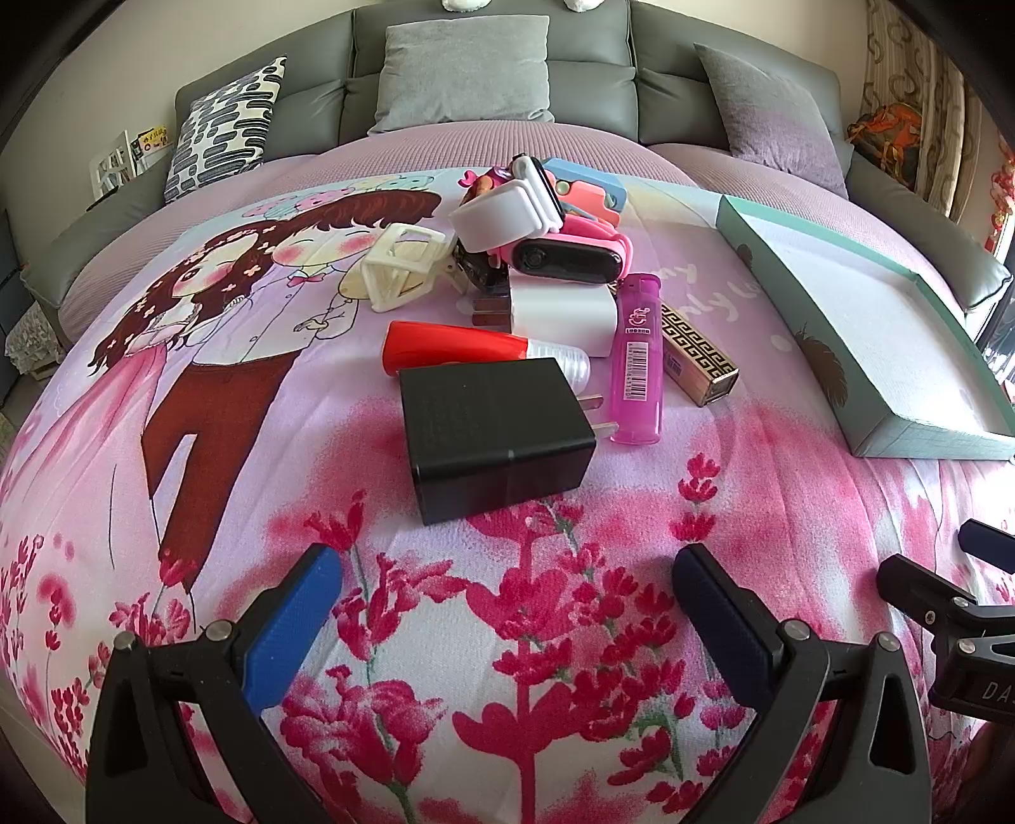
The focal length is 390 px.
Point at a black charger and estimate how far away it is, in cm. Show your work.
Location: (495, 431)
Endpoints: (407, 449), (583, 412)
Apparent span = sqrt((583 - 407)**2 + (449 - 412)**2) = 180 px
True span ~ 5.0 cm
Depth = focal length * true span / apparent span = 390 * 5.0 / 180 = 10.8 cm
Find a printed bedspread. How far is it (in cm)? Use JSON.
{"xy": [507, 570], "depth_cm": 10.3}
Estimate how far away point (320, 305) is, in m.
0.190
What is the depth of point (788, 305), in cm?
17.1
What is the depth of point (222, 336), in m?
0.177
